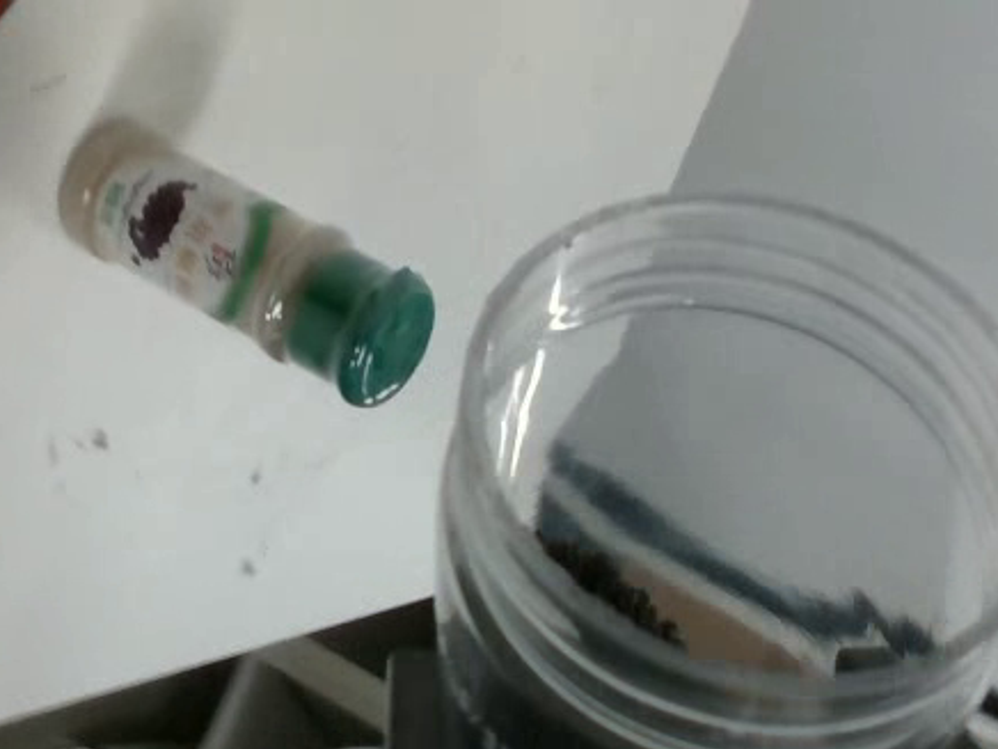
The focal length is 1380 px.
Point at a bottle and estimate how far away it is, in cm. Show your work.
Location: (273, 273)
Edges: (71, 157), (419, 359)
Size in pixels = sqrt((419 - 71)^2 + (359 - 157)^2) = 402 px
True size: about 10.9 cm
Depth = focal length * true size / size in pixels = 1380 * 10.9 / 402 = 37.4 cm
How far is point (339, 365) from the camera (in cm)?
34.5
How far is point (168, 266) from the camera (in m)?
0.36
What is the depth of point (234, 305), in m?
0.36
